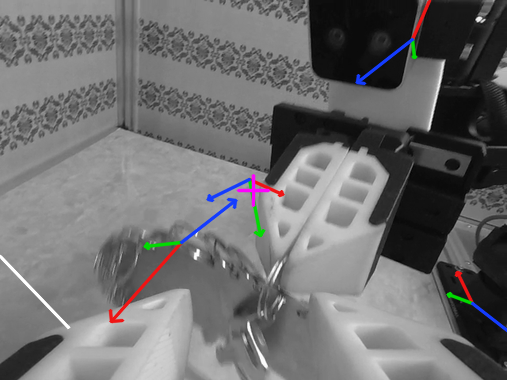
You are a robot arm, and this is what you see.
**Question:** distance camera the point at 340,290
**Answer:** 0.117 m

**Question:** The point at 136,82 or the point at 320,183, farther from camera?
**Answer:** the point at 136,82

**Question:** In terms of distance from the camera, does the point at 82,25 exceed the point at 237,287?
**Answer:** yep

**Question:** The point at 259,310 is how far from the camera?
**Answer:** 0.103 m

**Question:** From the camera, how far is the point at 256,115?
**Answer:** 0.734 m

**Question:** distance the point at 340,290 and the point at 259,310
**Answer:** 0.034 m

